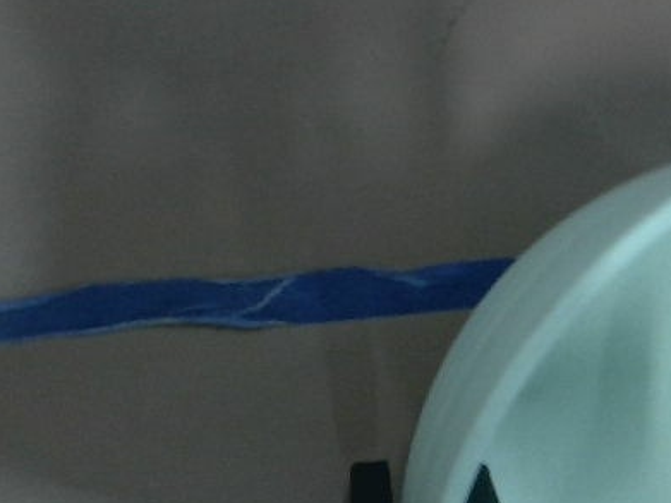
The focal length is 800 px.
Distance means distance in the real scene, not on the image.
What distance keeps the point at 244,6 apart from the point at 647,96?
89mm

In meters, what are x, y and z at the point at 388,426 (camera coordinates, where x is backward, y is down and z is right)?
(-0.169, 0.037, 0.011)

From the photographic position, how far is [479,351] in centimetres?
14.5

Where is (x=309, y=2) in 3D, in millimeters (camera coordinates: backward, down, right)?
(-152, -48, -5)

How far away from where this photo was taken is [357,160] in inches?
6.26

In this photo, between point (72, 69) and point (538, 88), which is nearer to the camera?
point (72, 69)

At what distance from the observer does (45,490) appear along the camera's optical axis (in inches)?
6.11

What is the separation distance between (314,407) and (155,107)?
0.223 feet

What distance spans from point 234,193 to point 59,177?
3.2cm

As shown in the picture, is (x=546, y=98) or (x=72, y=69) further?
(x=546, y=98)

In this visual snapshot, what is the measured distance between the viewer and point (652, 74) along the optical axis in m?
0.17

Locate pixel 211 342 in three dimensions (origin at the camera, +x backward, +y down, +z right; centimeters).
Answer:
(-15.8, 1.8, -2.4)

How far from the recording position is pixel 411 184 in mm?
162

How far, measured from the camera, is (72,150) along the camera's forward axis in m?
0.15

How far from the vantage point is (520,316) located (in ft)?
0.47

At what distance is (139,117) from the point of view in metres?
0.15

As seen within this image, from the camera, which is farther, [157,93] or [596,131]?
[596,131]

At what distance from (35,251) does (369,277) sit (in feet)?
0.21

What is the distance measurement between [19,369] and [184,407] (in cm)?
3.1

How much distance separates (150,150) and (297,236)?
1.29 inches

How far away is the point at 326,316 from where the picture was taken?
163 millimetres
